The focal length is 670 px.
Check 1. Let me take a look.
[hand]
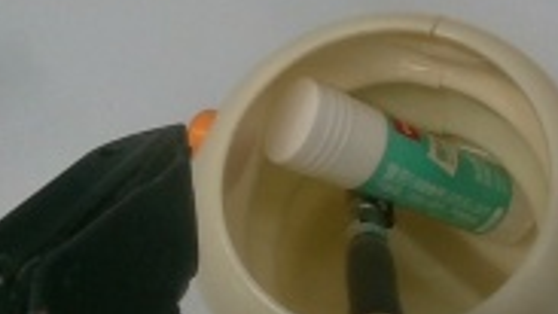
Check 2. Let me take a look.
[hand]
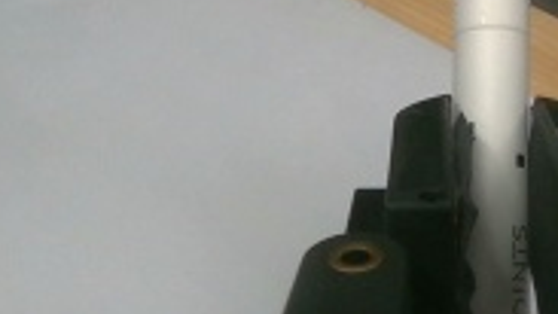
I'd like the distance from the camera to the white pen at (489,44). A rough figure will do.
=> The white pen at (489,44) sits about 9 centimetres away.
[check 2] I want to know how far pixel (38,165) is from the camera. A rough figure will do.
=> It's 34 centimetres away.
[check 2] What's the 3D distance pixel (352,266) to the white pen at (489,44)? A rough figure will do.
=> approx 4 centimetres
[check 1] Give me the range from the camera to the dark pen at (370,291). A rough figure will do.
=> 14 centimetres, roughly.
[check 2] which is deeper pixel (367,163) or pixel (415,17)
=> Pixel (415,17) is more distant.
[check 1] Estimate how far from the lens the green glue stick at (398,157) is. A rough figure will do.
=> 19 centimetres, roughly.
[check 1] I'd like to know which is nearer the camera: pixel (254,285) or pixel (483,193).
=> Pixel (254,285), by the look of it.
